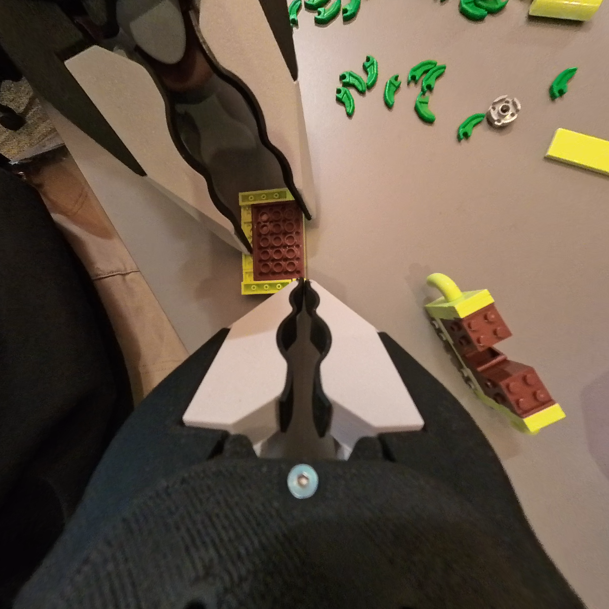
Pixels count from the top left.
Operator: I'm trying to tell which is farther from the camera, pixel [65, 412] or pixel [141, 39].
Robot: pixel [65, 412]
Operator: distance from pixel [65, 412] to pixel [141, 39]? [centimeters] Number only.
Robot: 19.4
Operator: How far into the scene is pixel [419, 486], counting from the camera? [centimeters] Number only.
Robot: 4.9
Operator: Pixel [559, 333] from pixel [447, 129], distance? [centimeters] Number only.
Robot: 13.9
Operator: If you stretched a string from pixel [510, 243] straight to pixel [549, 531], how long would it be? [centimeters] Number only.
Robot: 16.9
